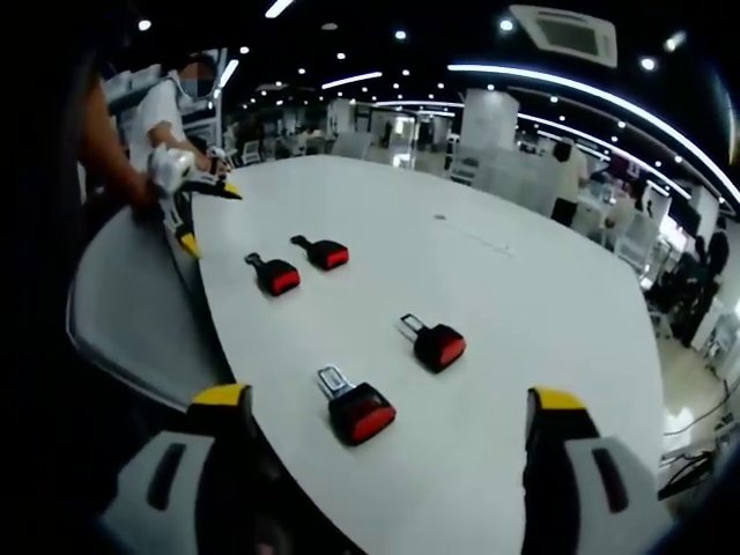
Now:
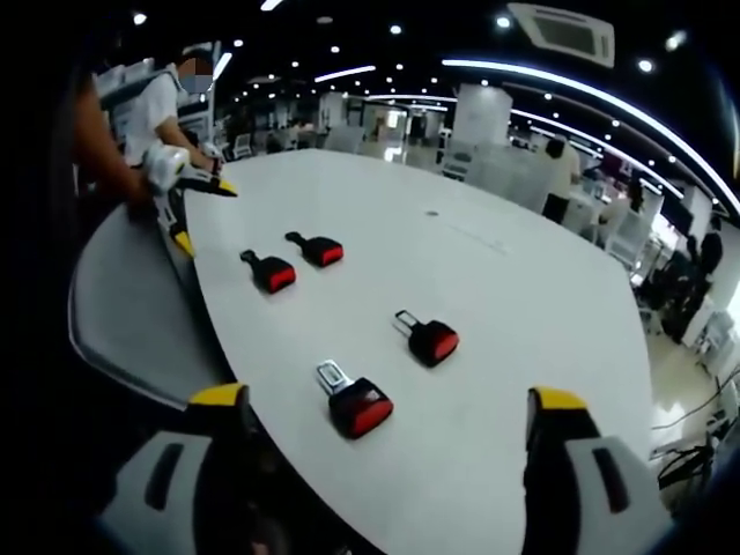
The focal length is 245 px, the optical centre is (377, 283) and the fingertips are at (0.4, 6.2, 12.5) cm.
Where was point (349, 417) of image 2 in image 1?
[350, 424]
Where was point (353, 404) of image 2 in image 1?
[354, 409]
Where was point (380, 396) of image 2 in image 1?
[383, 401]
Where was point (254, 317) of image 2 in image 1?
[257, 319]
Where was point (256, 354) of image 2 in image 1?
[257, 357]
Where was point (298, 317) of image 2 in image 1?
[302, 320]
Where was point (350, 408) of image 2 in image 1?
[351, 414]
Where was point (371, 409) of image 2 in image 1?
[373, 416]
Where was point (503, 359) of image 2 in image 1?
[510, 363]
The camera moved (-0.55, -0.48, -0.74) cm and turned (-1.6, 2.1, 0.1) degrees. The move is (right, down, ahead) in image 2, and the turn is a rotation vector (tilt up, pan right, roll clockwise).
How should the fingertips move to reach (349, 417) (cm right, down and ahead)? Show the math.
In image 1: (350, 424)
Lens distortion: too large to triangulate
Estimated depth ≈ 19.4 cm
Right of the camera ≈ -2.5 cm
Down from the camera ≈ 12.1 cm
From the fingertips = (right, down, depth) − fingertips = (-2.5, 12.1, 19.4) − (0.4, 6.2, 12.5) = (-2.9, 5.9, 6.9) cm
Would the fingertips close on that exact spot? no
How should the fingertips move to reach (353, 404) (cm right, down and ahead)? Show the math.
In image 1: (354, 409)
Lens distortion: small
With the camera's turn undone = (354, 409) rotated by (1.6, -2.1, -0.1) degrees = (345, 401)
Shift in x = 345 − 353 = -8 px, too small to triangulate
Estimated depth ≈ 20.3 cm
Right of the camera ≈ -2.3 cm
Down from the camera ≈ 11.0 cm
From the fingertips = (right, down, depth) − fingertips = (-2.3, 11.0, 20.3) − (0.4, 6.2, 12.5) = (-2.7, 4.8, 7.8) cm
Would the fingertips close on that exact spot? no
